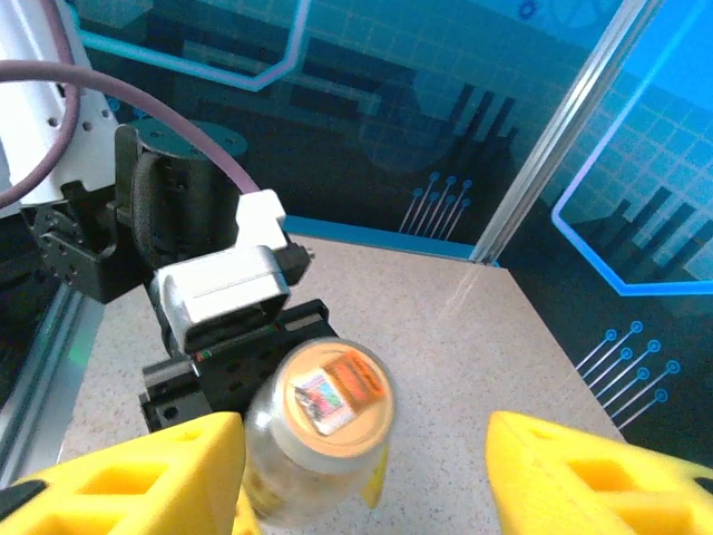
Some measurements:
Query: Find the distance between the spot at pixel [397, 494] and the camera.
Options: 44.8 cm | 26.1 cm
Result: 44.8 cm
Query: Estimate how far the spot at pixel [374, 427] lies from the spot at pixel [30, 339] in the physical scene.
Options: 86.2 cm | 23.5 cm | 45.0 cm | 165.0 cm
Result: 45.0 cm
Query: From the camera's point of view, is the spot at pixel [374, 427] or the spot at pixel [30, 339] farther away?
Options: the spot at pixel [30, 339] | the spot at pixel [374, 427]
Result: the spot at pixel [30, 339]
Query: how far away is the spot at pixel [187, 22] from the camera in this shot
Options: 262.9 cm | 27.1 cm | 57.8 cm | 123.3 cm
Result: 57.8 cm
Query: What's the range from the camera to the spot at pixel [438, 504]?
Options: 85.2 cm | 45.5 cm | 24.3 cm | 13.0 cm
Result: 45.5 cm
